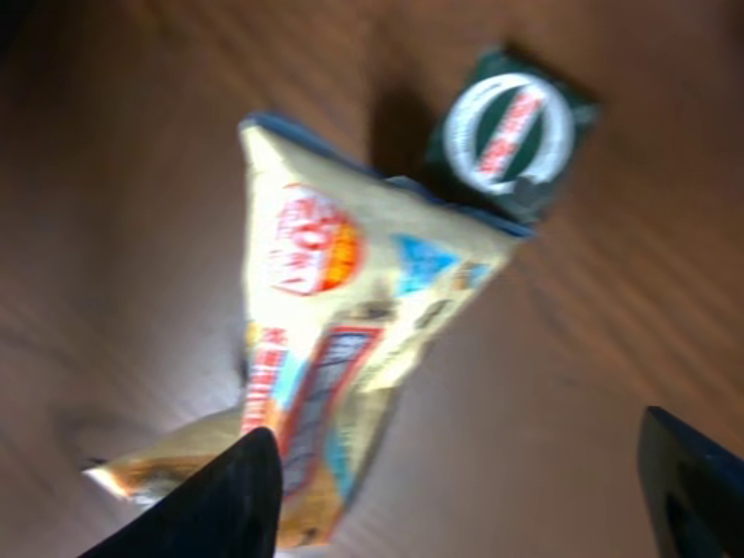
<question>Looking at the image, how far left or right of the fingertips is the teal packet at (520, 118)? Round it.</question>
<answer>3 cm right.</answer>
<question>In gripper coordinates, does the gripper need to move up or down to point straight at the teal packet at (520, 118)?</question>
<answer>Up.</answer>
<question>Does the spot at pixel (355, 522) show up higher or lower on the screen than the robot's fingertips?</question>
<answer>Lower.</answer>
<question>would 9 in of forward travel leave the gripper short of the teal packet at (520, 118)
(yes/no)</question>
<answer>No.</answer>
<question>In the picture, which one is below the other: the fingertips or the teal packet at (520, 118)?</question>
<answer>The fingertips.</answer>
